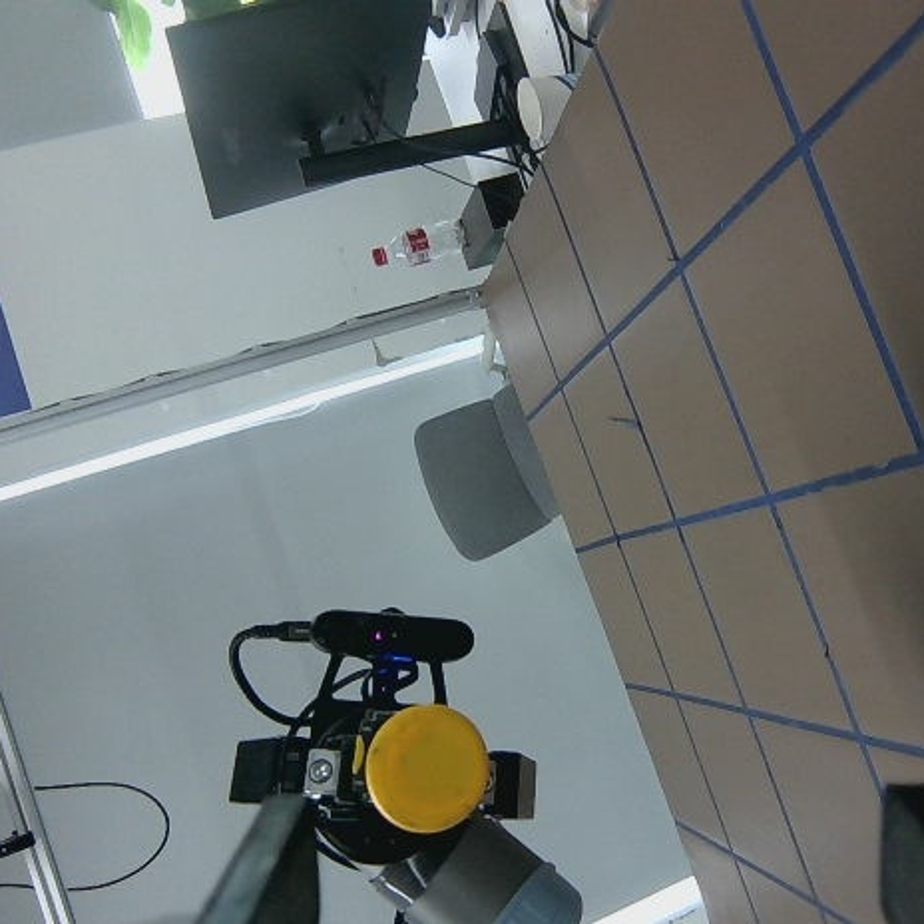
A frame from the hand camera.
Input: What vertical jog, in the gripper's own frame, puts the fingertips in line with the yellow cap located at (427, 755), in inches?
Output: 1.8 down
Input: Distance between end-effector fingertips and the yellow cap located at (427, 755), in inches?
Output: 5.7
